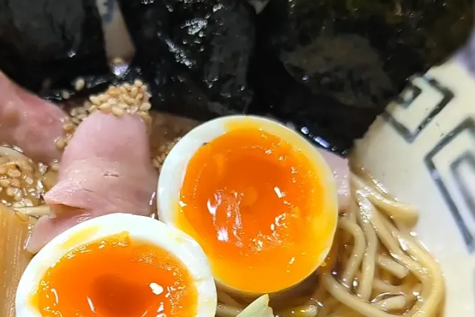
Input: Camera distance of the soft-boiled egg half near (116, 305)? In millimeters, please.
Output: I'd say 272 mm.
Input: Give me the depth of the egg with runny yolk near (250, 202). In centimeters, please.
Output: About 29.5 cm.
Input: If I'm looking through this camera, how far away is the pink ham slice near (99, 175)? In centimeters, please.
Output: Its depth is about 29.7 cm.
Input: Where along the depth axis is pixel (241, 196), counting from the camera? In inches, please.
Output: Its depth is about 11.6 in.
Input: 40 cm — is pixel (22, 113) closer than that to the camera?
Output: yes
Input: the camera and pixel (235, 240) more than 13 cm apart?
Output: yes
